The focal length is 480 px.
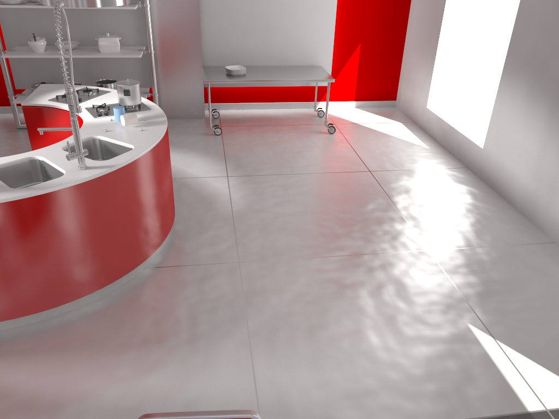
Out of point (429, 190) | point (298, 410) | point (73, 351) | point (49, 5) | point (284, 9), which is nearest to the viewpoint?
point (298, 410)

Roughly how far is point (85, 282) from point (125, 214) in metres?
0.49

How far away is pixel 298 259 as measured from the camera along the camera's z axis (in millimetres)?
3665

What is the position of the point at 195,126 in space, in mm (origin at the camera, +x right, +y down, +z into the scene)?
(-1070, -1063, 6182)

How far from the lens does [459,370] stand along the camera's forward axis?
2761 millimetres

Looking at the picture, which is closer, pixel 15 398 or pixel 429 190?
pixel 15 398

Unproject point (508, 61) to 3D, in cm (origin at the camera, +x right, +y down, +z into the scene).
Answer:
(212, -137, 449)

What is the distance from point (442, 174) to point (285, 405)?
11.1 feet

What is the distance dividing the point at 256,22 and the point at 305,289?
13.0 feet

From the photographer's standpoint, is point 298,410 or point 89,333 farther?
point 89,333

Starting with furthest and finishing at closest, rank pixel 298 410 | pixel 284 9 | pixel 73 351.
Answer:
pixel 284 9, pixel 73 351, pixel 298 410

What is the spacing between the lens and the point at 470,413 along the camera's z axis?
251cm

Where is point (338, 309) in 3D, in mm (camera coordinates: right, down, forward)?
(387, 656, 3189)

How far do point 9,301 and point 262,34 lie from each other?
4.50m

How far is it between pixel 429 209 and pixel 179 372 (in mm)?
2746

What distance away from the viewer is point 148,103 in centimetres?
405

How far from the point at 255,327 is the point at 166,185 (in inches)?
50.8

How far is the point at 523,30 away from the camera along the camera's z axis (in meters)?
4.25

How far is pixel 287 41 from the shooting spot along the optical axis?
244 inches

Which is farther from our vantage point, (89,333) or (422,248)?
(422,248)

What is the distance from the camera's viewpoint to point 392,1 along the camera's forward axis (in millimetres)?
6445

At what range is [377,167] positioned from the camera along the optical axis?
5.23 m

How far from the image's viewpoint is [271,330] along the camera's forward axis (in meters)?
3.00
